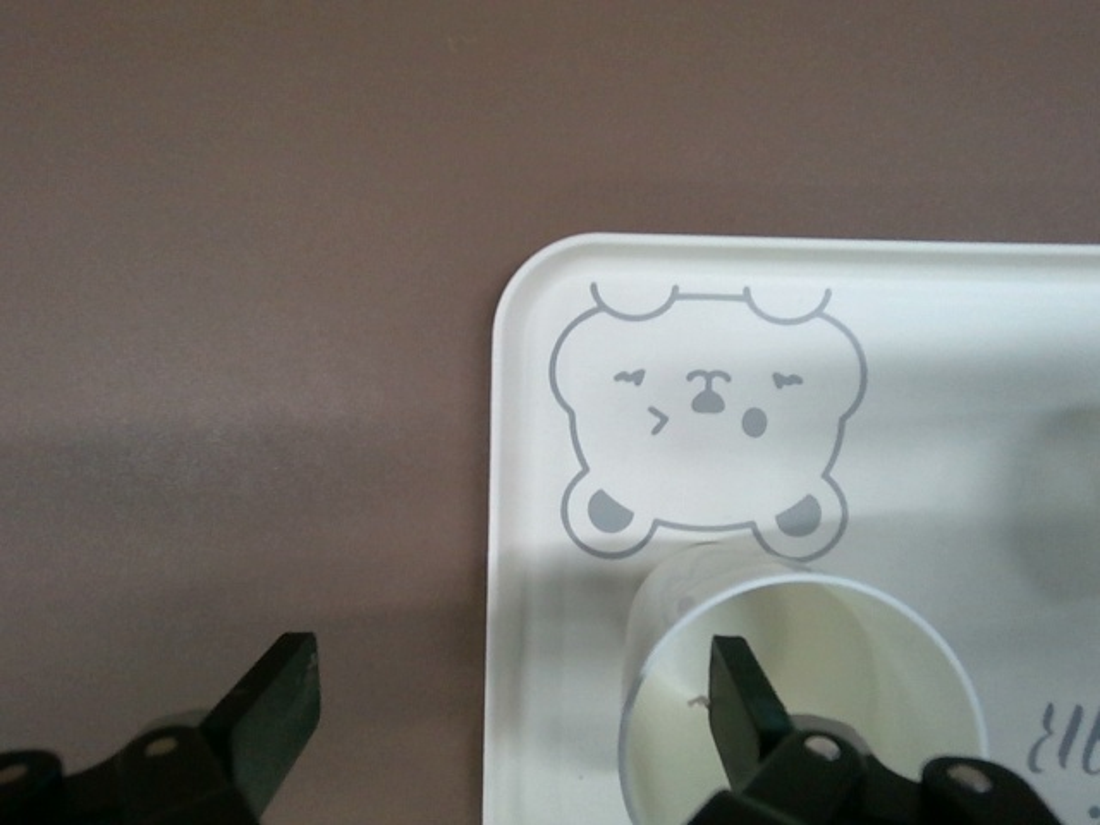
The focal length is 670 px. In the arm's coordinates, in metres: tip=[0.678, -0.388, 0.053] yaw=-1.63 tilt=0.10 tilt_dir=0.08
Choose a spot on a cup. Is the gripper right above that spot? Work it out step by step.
Cup: pixel (846, 653)
Where the gripper would land: (527, 610)
Offset right in the picture: about 0.096 m
Offset up in the picture: about -0.007 m
Picture right, in the arm's axes = (cos(yaw), sin(yaw)) = (cos(-1.63), sin(-1.63)) = (-0.059, -0.998)
Picture up, in the arm's axes = (-sin(yaw), cos(yaw)) = (0.998, -0.059)
Move = offset right * picture right + offset up * picture up = 0.096 * (-0.059, -0.998) + (-0.007) * (0.998, -0.059) = (-0.013, -0.095) m
Goal = tip + move = (0.678, -0.388) + (-0.013, -0.095) = (0.665, -0.483) m
Distance to move = sqrt((-0.013)^2 + (-0.095)^2) = 0.096 m
Lined up (within 0.02 m)? 0.096 >= 0.02, so no
